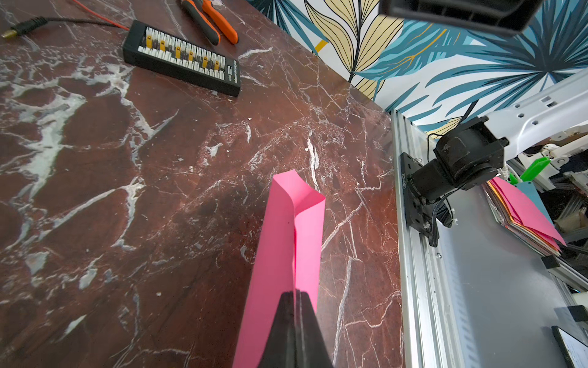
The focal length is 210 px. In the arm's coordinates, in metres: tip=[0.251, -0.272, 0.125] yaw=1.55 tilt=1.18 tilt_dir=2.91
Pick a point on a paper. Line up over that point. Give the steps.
Paper: at (286, 267)
Where the gripper would land: (233, 324)
Offset right in the image ≈ -0.002 m
Offset up in the image ≈ 0.014 m
Image right, in the arm's axes = (cos(yaw), sin(yaw)) = (cos(1.55), sin(1.55)) = (0.021, 1.000)
Image up, in the arm's axes = (-sin(yaw), cos(yaw)) = (-1.000, 0.021)
Move = offset right × image right + offset up × image up = -0.002 × (0.021, 1.000) + 0.014 × (-1.000, 0.021) = (-0.014, -0.002) m
New position = tip + move = (0.251, -0.272) + (-0.014, -0.002) = (0.237, -0.274) m
Length of the move = √((-0.014)² + (-0.002)²) = 0.014 m
Already lined up (within 0.02 m)? 0.014 < 0.02, so yes
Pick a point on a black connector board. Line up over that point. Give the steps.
Black connector board: at (154, 50)
Where the gripper would land: (233, 324)
Offset right in the image ≈ -0.159 m
Offset up in the image ≈ 0.274 m
Image right, in the arm's axes = (cos(yaw), sin(yaw)) = (cos(1.55), sin(1.55)) = (0.021, 1.000)
Image up, in the arm's axes = (-sin(yaw), cos(yaw)) = (-1.000, 0.021)
Move = offset right × image right + offset up × image up = -0.159 × (0.021, 1.000) + 0.274 × (-1.000, 0.021) = (-0.277, -0.153) m
New position = tip + move = (0.251, -0.272) + (-0.277, -0.153) = (-0.026, -0.425) m
Length of the move = √((-0.277)² + (-0.153)²) = 0.316 m
Already lined up (within 0.02 m)? 0.316 ≥ 0.02, so no
